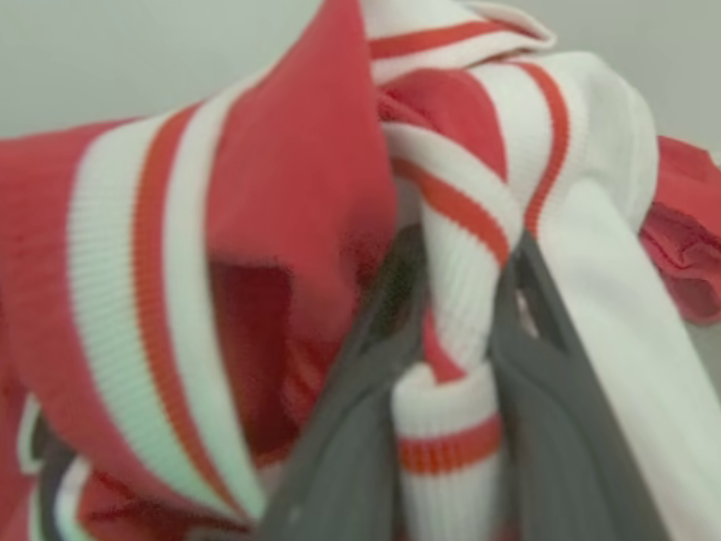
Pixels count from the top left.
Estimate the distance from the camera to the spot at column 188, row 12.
48.8cm.
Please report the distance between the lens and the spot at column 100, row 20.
45.8cm.
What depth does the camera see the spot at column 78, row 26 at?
45.2cm.
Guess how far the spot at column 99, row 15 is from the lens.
45.5cm.
